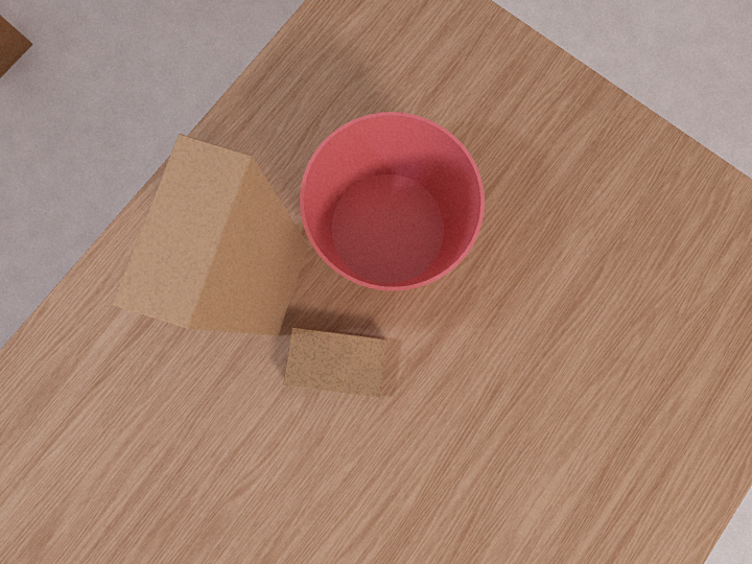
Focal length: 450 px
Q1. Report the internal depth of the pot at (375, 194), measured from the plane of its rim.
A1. 101 millimeters.

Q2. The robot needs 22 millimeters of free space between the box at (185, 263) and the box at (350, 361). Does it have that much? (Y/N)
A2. N.

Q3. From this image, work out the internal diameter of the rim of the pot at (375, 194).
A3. 156 millimeters.

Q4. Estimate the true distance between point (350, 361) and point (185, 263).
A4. 243 millimeters.

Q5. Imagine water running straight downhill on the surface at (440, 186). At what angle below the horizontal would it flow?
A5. 80°.

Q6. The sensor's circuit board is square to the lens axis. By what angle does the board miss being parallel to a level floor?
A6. 8°.

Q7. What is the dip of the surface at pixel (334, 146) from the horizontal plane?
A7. 83°.

